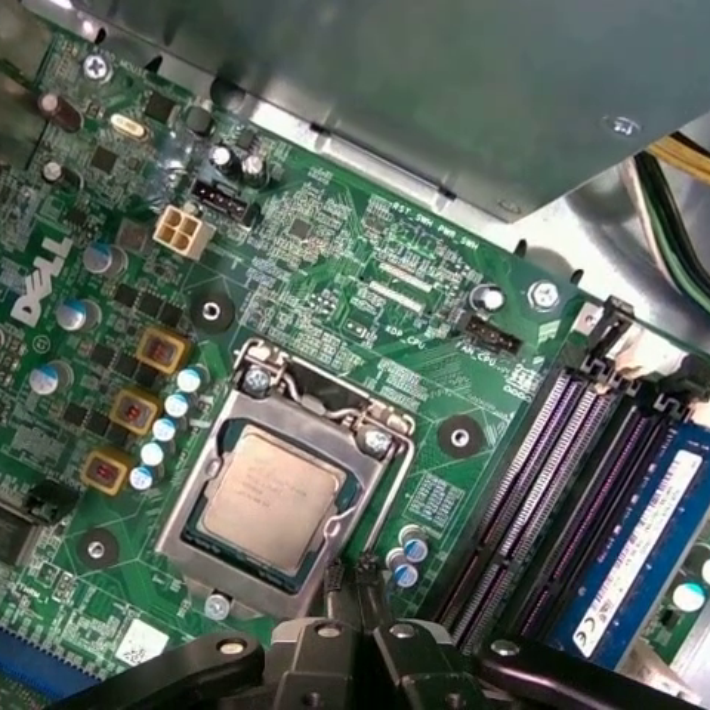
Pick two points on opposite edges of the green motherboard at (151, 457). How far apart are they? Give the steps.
Real size ≈ 15.6 cm
Endpoints: (55, 653), (303, 149)
Size in pixels = √((303 - 55)² + (653 - 149)²) = 562 px
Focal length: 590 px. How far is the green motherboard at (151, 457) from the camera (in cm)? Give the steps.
Distance from the camera = focal length × real size / size in pixels = 590 × 15.6 / 562 = 16.4 cm
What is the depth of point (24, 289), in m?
0.158
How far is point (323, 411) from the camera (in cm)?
15.2
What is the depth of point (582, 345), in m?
0.144
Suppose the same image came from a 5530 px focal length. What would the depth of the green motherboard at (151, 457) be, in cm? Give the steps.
Distance from the camera = focal length × real size / size in pixels = 5530 × 15.6 / 562 = 153.5 cm
